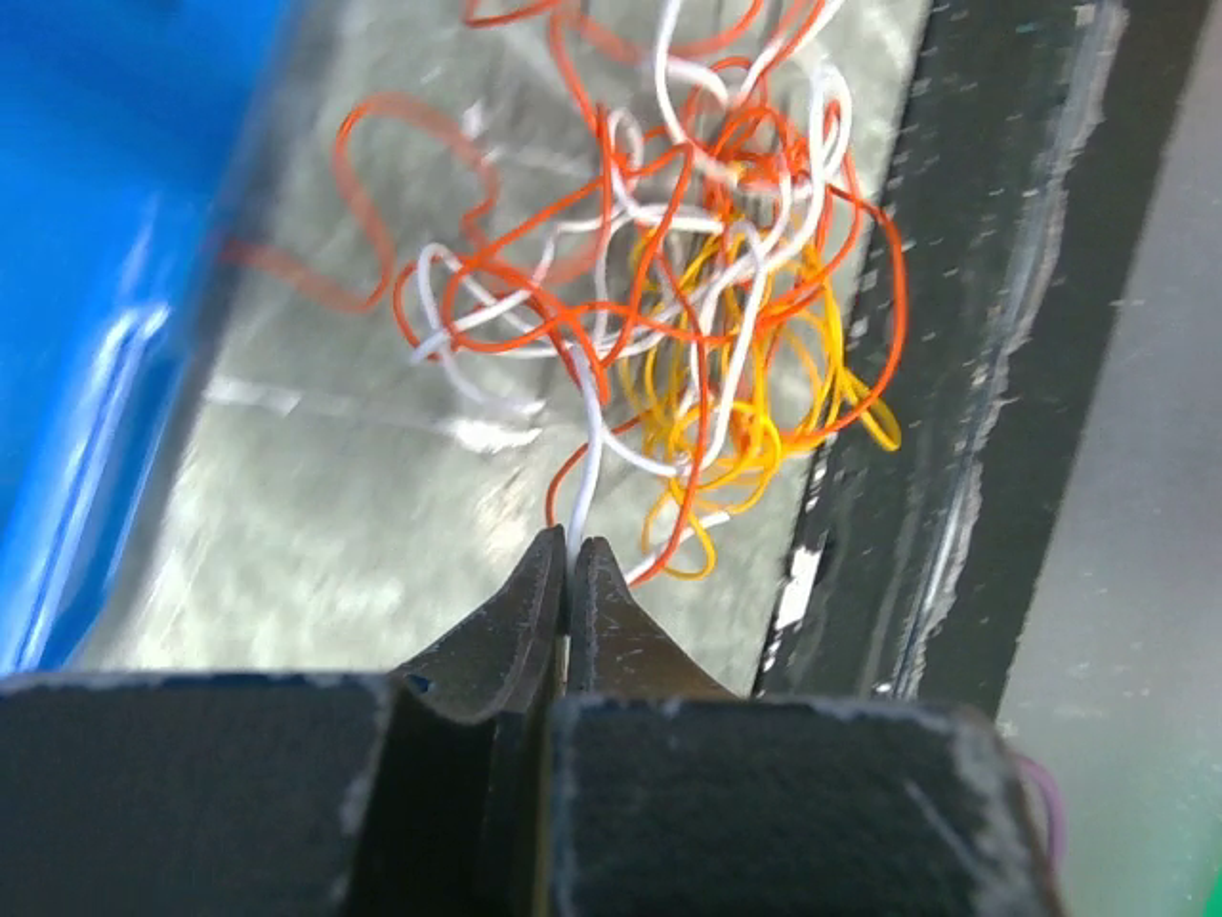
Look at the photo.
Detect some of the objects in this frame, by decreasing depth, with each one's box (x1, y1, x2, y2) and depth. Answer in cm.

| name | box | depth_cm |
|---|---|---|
| yellow string | [617, 237, 901, 581] | 23.3 |
| orange string | [225, 0, 909, 583] | 22.7 |
| blue plastic bin | [0, 0, 292, 674] | 11.7 |

